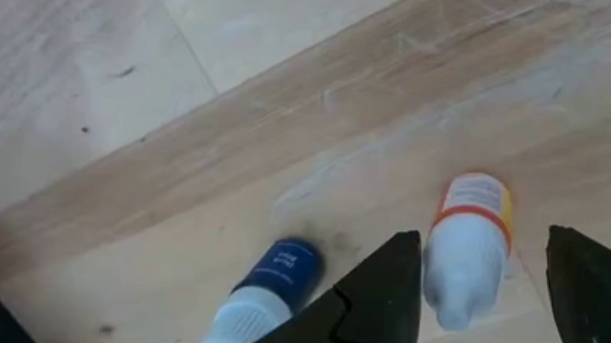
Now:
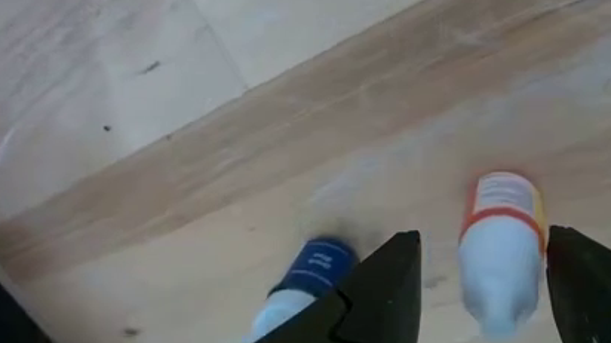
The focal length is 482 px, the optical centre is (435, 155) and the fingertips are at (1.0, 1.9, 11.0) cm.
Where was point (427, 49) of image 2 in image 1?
[387, 57]
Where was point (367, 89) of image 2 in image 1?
[330, 94]
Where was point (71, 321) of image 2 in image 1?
[50, 319]
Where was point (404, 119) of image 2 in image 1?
[367, 123]
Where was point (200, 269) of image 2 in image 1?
[172, 267]
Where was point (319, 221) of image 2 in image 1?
[287, 221]
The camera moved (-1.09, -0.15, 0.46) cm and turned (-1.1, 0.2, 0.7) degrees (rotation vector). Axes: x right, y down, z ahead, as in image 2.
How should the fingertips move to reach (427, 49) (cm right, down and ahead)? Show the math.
In image 1: (387, 57)
Lens distortion: small
Corrected for the turn = (387, 57) rotated by (1.1, -0.2, -0.7) degrees = (384, 48)
Parallax in x = 384 - 427 = -43 px
Pixels from centre = 384 - 435 = -51 px
Depth = (focal length * move right - pixels from centre * move ahead) / parallax = (482 * (-1.09) - (-51) * 0.46) / (-43) = (-525.38 - (-23.46)) / (-43) = -501.92 / (-43) = 11.7 cm
Right of the camera = (x - centre x) * depth / focal length = (427 - 435) * 11.7 / 482 = -0.2 cm
Down from the camera = (y - centre y) * depth / focal length = (49 - 155) * 11.7 / 482 = -2.6 cm
Offset = (right, down, depth) - fingertips = (-0.2, -2.6, 11.7) - (1.0, 1.9, 11.0) = (-1.2, -4.5, 0.7) cm
Would the fingertips close on that exact spot? no
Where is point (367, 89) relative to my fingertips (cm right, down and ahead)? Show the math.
In image 1: (330, 94)
Lens distortion: small
Corrected for the turn = (330, 94) rotated by (1.1, -0.2, -0.7) degrees = (327, 86)
Parallax in x = 327 - 367 = -40 px
Pixels from centre = 327 - 435 = -108 px
Depth = (focal length * move right - pixels from centre * move ahead) / parallax = (482 * (-1.09) - (-108) * 0.46) / (-40) = (-525.38 - (-49.68)) / (-40) = -475.7 / (-40) = 11.9 cm
Right of the camera = (x - centre x) * depth / focal length = (367 - 435) * 11.9 / 482 = -1.7 cm
Down from the camera = (y - centre y) * depth / focal length = (89 - 155) * 11.9 / 482 = -1.6 cm
Offset = (right, down, depth) - fingertips = (-1.7, -1.6, 11.9) - (1.0, 1.9, 11.0) = (-2.7, -3.5, 0.9) cm
Would the fingertips close on that exact spot? no
